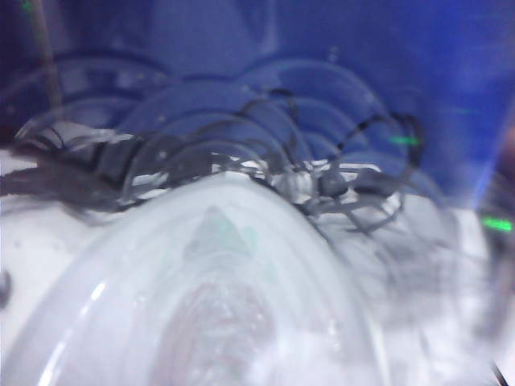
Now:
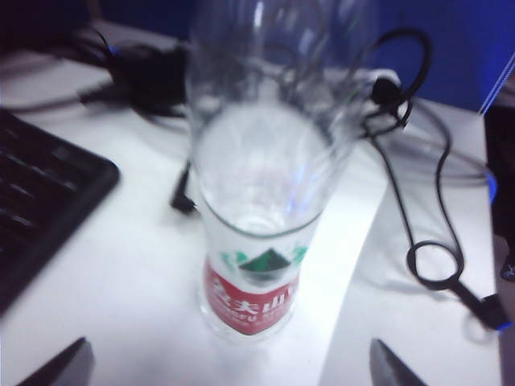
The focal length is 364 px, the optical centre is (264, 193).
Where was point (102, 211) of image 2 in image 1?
out of view
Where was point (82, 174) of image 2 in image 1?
out of view
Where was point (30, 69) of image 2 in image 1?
out of view
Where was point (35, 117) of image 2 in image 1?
out of view
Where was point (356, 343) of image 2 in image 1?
out of view
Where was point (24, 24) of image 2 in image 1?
out of view
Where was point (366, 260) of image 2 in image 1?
out of view
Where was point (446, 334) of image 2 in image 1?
out of view
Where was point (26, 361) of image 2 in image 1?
out of view
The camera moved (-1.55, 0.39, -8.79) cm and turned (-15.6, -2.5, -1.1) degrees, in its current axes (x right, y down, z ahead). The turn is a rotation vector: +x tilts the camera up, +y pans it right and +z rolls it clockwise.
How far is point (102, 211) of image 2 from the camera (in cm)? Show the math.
Match in image 1: out of view, so can't triangulate
Depth ≈ 27.7 cm
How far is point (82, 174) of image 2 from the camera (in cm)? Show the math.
Match in image 1: out of view, so can't triangulate
Depth ≈ 27.2 cm
